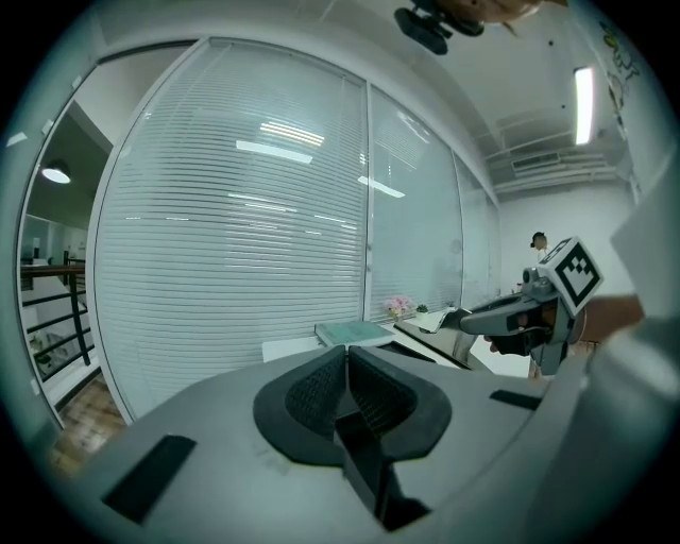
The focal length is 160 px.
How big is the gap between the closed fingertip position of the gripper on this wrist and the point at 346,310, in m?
0.551

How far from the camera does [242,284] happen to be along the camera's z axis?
46.5 centimetres

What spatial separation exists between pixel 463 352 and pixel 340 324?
0.465 meters

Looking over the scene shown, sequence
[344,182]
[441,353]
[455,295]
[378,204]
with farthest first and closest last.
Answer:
[455,295]
[378,204]
[344,182]
[441,353]

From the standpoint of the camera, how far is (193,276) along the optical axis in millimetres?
391

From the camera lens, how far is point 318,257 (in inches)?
23.21

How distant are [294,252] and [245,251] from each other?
0.163 meters

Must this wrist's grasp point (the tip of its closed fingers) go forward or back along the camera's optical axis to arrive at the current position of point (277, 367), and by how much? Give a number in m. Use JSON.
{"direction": "back", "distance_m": 0.038}

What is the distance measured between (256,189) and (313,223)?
0.779ft

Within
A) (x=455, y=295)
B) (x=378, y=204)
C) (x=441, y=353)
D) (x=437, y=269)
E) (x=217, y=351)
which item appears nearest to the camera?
(x=441, y=353)

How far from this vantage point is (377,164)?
728 mm

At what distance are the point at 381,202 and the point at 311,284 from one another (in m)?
0.514

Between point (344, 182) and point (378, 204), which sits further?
point (378, 204)

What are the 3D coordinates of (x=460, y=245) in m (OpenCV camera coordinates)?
(0.986, -0.200, 1.141)

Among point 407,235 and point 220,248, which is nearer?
point 220,248

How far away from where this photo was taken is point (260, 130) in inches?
18.37

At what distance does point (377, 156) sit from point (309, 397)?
959 mm

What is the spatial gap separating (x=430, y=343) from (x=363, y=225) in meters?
0.570

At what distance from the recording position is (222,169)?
1.370 feet

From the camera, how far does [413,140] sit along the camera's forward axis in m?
0.891

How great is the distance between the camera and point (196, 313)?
1.280 feet

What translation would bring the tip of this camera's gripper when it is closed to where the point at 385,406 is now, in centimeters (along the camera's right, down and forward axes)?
(1.4, 1.5, -4.6)

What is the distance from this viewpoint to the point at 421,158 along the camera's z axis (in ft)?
3.002

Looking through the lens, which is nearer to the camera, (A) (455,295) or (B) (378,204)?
(B) (378,204)

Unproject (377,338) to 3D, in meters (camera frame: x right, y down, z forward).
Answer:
(0.120, 0.226, 0.498)

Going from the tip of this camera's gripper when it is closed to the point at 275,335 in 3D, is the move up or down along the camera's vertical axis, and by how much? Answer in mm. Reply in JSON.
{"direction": "down", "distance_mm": 173}

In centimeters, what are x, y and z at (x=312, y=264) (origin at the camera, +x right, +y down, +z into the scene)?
(-10.4, -2.2, 58.0)
